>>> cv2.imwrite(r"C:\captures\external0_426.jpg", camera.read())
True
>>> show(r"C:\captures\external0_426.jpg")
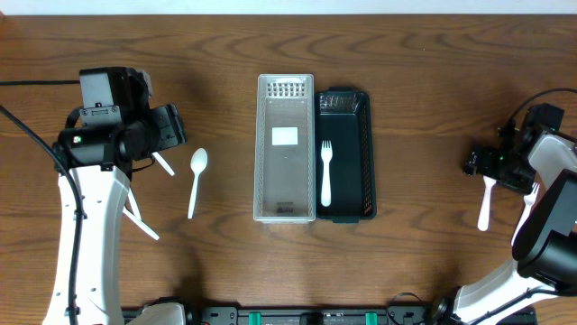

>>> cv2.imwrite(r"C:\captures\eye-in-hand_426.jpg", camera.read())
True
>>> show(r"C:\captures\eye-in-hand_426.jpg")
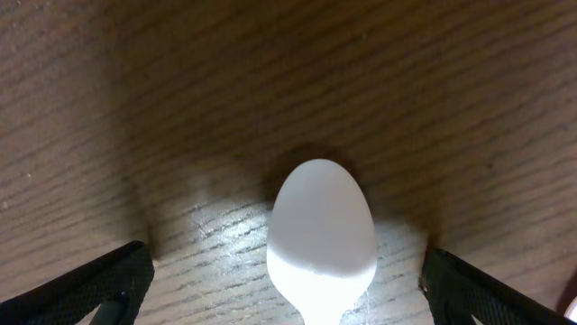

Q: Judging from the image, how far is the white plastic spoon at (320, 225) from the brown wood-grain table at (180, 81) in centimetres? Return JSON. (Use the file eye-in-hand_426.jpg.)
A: {"answer_cm": 5.7}
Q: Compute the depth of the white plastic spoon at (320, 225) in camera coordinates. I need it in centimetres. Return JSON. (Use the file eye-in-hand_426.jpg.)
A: {"answer_cm": 8.8}
